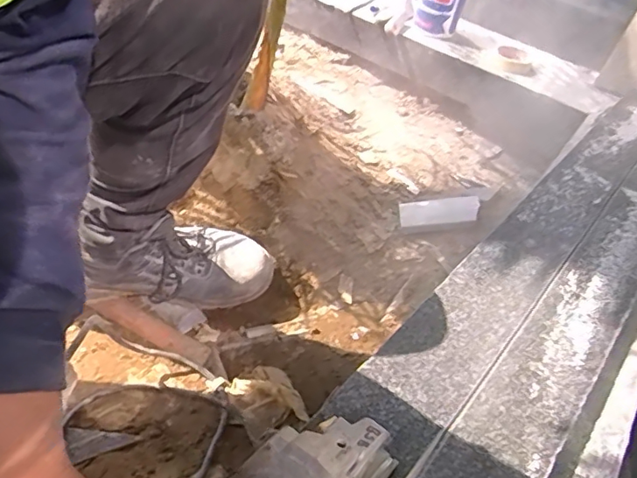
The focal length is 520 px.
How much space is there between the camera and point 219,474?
58.7 centimetres

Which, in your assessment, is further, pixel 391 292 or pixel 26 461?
pixel 391 292

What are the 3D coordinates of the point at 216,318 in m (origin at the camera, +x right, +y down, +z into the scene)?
(-0.149, 0.116, 0.756)

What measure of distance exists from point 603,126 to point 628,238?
330 millimetres

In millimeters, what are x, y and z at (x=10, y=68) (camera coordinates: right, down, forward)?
(-149, -82, 249)

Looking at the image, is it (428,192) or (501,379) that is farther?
(428,192)

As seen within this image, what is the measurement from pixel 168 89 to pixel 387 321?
508 millimetres

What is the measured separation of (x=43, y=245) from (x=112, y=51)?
14.2 centimetres

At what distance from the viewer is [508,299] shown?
1.852 feet

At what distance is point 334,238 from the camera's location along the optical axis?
856 mm

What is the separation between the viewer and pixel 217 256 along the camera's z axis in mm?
692

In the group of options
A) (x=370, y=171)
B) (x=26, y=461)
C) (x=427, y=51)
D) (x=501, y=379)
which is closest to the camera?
(x=26, y=461)

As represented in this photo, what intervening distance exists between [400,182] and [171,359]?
1.961 feet

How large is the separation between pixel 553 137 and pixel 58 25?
97.5cm

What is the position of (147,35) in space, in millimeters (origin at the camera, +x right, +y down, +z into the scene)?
(-110, -130, 331)

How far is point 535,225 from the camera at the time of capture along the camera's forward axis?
678mm

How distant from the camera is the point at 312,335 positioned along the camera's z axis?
0.746m

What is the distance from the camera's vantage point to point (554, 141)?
1.024 m

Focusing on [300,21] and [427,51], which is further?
[300,21]

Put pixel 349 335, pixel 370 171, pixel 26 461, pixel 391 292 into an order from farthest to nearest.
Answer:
pixel 370 171
pixel 391 292
pixel 349 335
pixel 26 461

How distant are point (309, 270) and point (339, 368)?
0.557ft

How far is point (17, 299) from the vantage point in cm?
23.5

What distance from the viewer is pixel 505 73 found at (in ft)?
3.695
